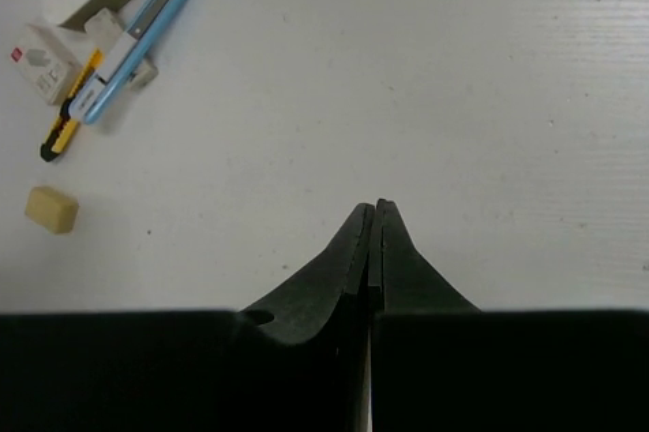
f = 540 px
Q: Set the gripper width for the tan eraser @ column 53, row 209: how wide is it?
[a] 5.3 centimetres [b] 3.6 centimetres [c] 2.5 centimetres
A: [c]
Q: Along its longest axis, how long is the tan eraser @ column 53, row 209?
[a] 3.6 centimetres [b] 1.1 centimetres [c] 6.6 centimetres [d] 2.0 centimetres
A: [a]
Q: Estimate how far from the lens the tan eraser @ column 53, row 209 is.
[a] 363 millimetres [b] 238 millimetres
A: [a]
